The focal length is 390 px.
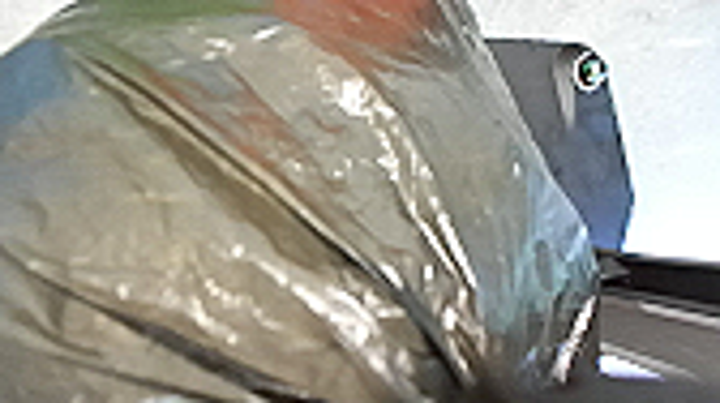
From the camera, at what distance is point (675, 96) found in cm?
115.1

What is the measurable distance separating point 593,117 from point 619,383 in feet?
1.82

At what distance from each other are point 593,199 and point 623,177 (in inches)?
2.62

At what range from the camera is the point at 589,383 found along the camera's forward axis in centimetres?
7.2

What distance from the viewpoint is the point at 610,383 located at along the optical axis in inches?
2.76

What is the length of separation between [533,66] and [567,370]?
45.4cm

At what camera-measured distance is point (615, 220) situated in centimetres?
54.5

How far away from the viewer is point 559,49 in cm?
51.0

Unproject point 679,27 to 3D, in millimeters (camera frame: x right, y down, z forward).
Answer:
(950, -518, 1153)

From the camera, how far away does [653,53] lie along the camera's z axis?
111.7 centimetres

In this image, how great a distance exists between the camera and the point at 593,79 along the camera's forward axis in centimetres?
52.2

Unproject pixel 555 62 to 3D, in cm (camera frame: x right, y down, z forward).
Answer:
(25.7, -18.4, 51.1)

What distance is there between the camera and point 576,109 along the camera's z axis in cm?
52.0

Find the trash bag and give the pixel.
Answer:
[267,203]
